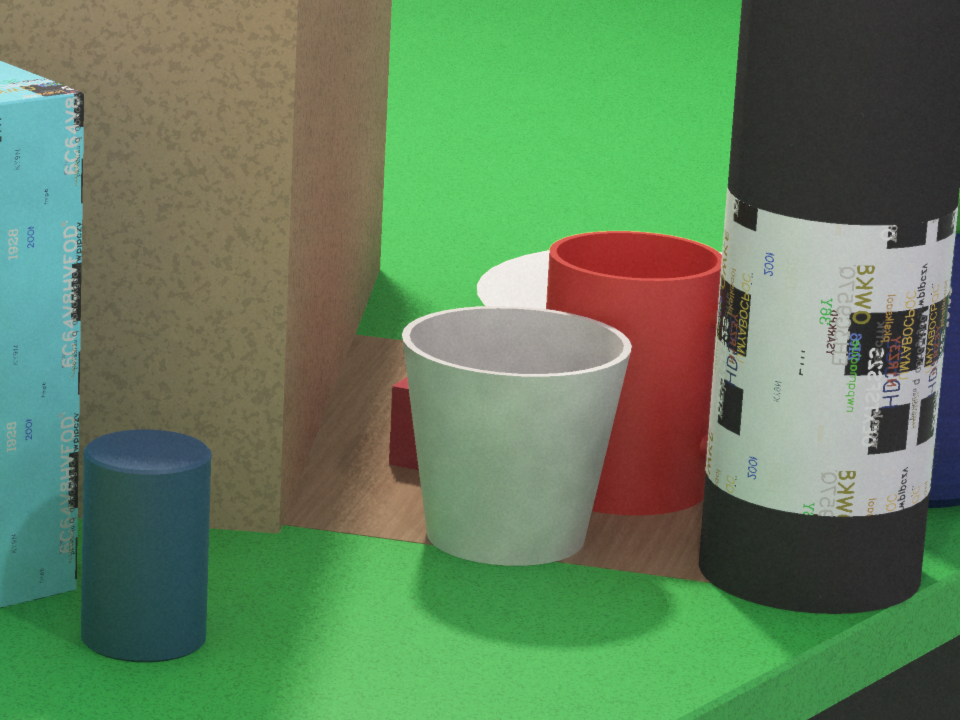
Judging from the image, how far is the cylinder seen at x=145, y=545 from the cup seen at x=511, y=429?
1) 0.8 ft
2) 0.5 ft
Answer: 2
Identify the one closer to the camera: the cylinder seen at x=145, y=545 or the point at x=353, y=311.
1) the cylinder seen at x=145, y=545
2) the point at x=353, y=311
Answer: 1
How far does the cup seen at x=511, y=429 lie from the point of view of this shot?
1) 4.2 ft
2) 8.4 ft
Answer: 1
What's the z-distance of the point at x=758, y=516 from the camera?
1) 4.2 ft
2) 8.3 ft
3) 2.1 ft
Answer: 1
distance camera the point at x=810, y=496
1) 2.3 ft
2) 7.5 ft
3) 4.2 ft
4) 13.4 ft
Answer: 3
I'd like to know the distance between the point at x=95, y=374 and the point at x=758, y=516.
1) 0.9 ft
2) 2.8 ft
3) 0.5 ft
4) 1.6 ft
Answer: 1
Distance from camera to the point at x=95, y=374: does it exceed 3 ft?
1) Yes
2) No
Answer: 1
